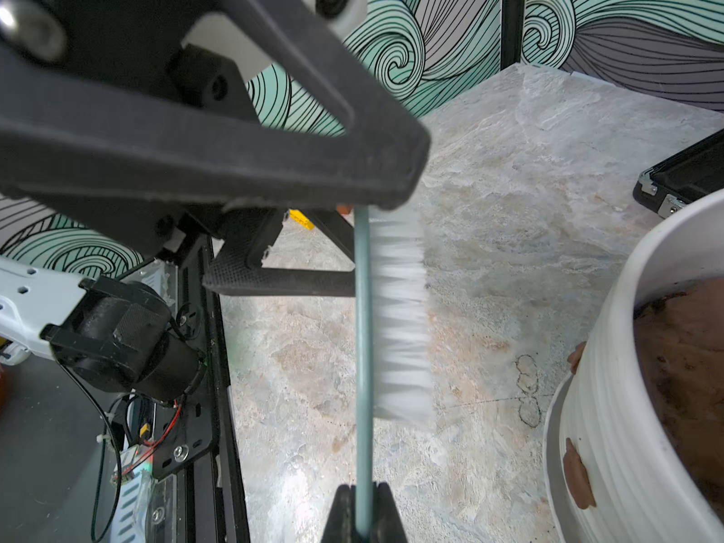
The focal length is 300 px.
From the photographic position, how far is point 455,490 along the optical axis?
246mm

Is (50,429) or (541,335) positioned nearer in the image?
(541,335)

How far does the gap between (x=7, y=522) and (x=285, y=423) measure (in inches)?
13.27

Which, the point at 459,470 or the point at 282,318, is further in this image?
the point at 282,318

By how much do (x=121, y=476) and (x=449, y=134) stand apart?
1.989 ft

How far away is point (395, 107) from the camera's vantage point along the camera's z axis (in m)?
0.064

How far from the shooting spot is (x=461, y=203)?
1.347 ft

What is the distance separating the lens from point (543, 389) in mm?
265

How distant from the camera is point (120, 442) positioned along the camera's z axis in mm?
339

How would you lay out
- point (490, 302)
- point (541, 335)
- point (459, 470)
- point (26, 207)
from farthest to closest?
point (26, 207) → point (490, 302) → point (541, 335) → point (459, 470)

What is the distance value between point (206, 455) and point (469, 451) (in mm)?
258

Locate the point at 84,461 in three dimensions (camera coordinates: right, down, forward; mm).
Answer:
(-317, 202, 341)

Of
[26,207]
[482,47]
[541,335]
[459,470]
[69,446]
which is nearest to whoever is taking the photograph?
[459,470]

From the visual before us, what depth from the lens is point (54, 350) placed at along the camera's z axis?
0.766 feet

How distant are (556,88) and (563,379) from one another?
1.512 ft

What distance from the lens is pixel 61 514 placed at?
0.318 meters

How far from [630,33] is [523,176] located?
0.325m

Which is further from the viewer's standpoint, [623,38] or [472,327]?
[623,38]

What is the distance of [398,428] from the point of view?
0.280 m

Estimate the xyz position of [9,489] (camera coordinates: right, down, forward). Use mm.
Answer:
(-414, 239, 350)

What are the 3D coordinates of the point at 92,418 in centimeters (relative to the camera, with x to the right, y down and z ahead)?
(-33.1, 16.8, 36.6)

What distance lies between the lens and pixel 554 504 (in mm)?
225

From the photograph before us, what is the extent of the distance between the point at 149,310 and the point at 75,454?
0.217 metres
